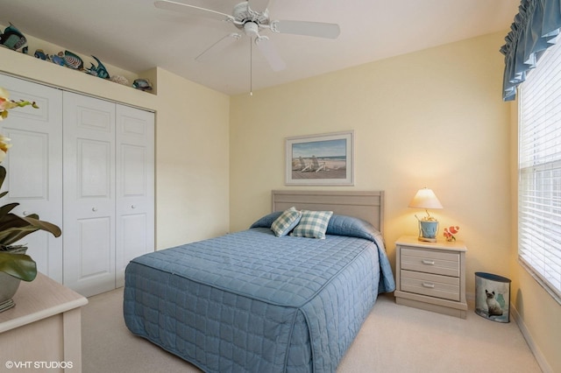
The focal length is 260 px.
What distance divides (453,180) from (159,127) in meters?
3.48

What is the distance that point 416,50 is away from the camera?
282 centimetres

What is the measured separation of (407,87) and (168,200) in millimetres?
3251

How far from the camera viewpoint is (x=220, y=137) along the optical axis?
13.7 ft

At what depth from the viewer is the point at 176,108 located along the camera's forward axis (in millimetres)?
3504

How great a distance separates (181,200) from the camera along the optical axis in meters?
3.61

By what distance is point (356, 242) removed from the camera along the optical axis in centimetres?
255

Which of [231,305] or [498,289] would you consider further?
[498,289]

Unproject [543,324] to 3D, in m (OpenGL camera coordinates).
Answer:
(1.72, -0.91, -1.69)

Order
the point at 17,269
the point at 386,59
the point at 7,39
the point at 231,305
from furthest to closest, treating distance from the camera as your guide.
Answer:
1. the point at 386,59
2. the point at 7,39
3. the point at 231,305
4. the point at 17,269

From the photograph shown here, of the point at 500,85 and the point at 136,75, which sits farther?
the point at 136,75

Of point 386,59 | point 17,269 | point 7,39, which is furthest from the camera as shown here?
point 386,59

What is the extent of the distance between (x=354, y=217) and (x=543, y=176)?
1.65m

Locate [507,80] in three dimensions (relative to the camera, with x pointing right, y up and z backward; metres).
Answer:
(1.82, 0.85, -2.07)

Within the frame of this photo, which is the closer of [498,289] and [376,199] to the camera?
[498,289]

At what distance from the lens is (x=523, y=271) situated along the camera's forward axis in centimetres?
210

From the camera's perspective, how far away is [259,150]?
3.98 metres

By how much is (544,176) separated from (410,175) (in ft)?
3.83

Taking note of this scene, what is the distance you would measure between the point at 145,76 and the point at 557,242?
426 centimetres

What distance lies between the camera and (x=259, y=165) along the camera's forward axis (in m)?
3.99

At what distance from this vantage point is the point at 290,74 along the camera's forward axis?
11.3 feet

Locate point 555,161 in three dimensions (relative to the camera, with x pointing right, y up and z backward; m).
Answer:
(1.70, 0.15, -1.59)

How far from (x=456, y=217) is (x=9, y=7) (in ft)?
14.7
